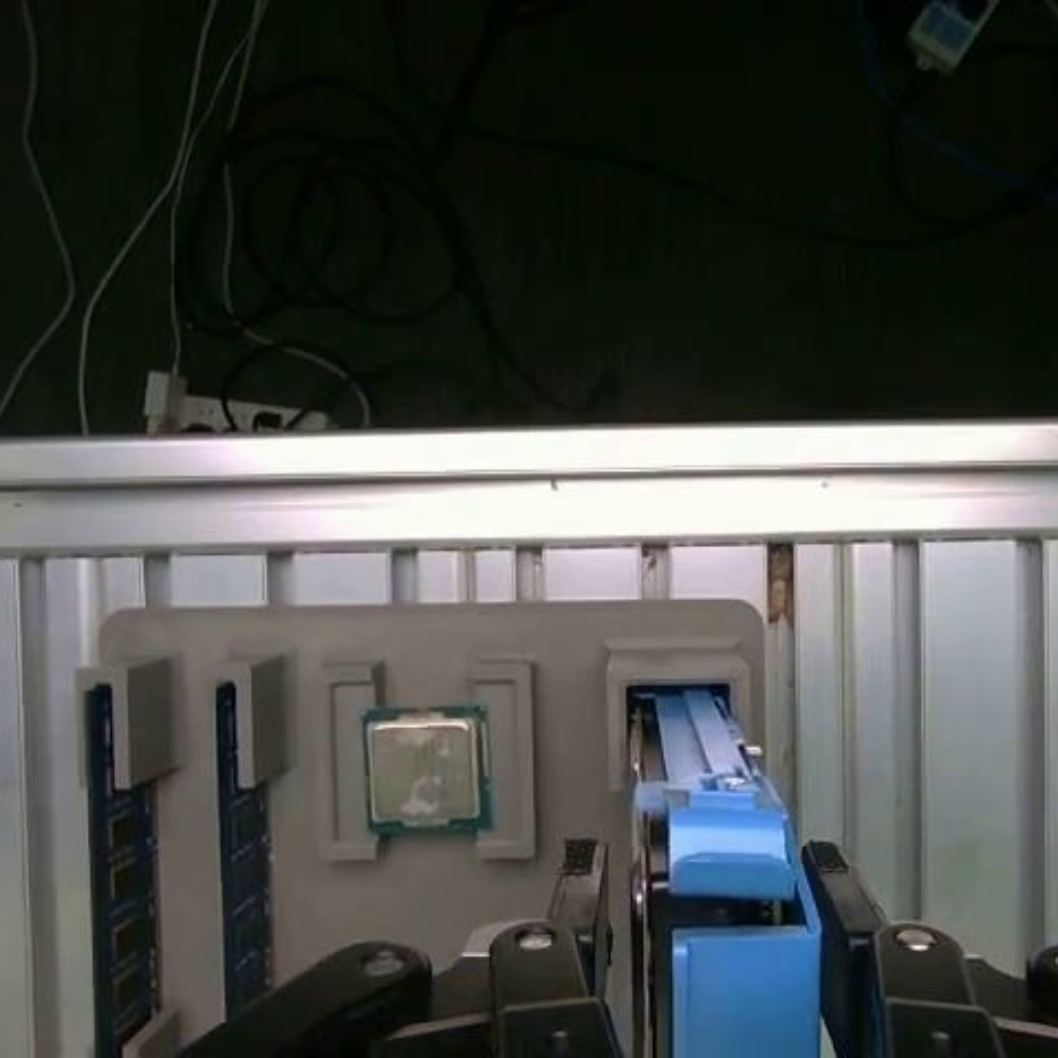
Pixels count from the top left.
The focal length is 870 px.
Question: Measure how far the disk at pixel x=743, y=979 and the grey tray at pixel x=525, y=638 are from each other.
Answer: Approx. 0.164 metres.

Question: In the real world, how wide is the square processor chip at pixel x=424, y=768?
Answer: Approx. 0.036 metres.

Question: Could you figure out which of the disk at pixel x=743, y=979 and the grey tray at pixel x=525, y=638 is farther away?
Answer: The grey tray.

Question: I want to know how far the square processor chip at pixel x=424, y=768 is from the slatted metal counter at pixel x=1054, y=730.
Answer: Approx. 0.197 metres.

